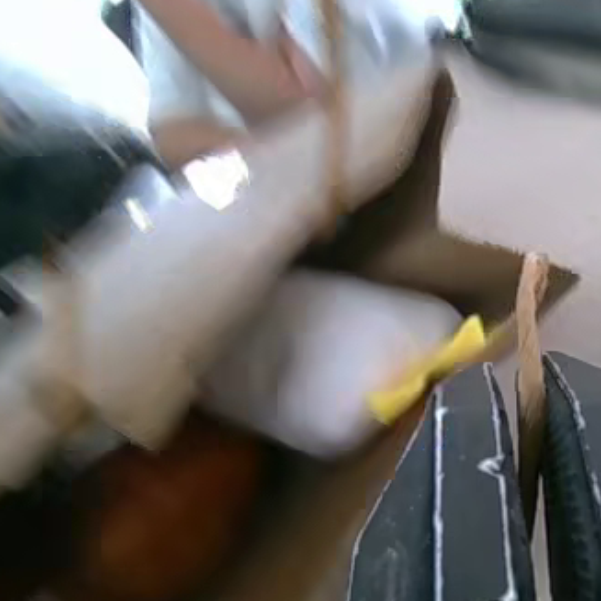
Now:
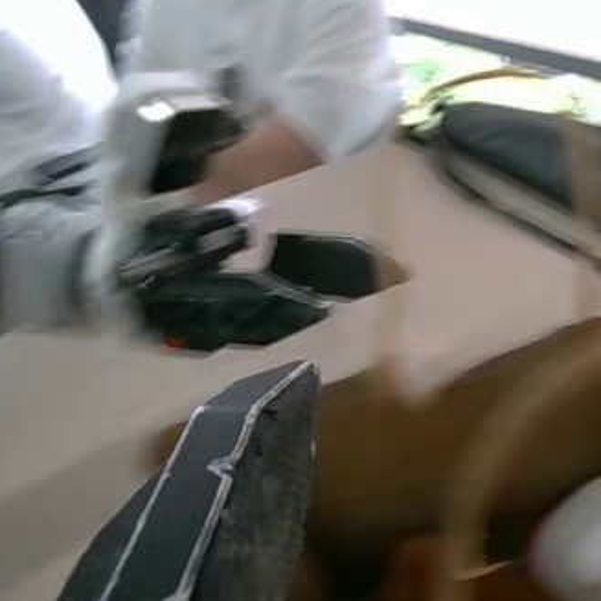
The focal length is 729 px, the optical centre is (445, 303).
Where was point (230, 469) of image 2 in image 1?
on the gripper
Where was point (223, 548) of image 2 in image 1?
on the gripper
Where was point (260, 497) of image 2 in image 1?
on the gripper
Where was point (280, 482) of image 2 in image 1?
on the gripper
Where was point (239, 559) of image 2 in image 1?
on the gripper
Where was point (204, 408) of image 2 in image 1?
on the gripper
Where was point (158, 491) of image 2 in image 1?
on the gripper
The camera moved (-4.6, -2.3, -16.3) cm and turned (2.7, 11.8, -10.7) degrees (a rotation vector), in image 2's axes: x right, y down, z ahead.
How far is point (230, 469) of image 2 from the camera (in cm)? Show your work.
Same point in image 1: it moves with the camera, so can't triangulate
Depth ≈ 7.0 cm
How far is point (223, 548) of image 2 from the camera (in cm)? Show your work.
Same point in image 1: it moves with the camera, so can't triangulate
Depth ≈ 6.5 cm
